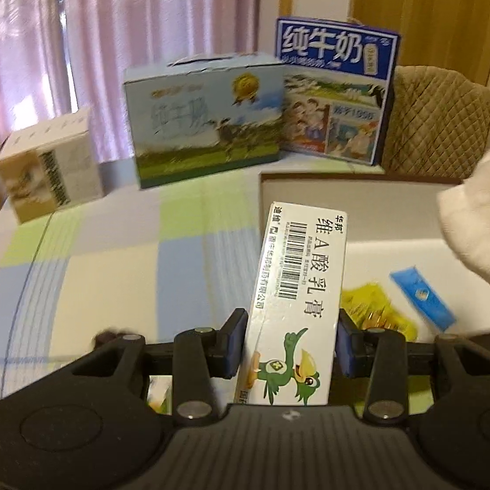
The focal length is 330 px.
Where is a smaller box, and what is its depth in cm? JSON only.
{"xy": [47, 163], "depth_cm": 42.3}
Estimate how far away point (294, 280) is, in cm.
14.2
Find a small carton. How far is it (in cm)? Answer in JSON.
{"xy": [291, 332], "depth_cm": 13.3}
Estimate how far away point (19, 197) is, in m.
0.421
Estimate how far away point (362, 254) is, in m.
0.464
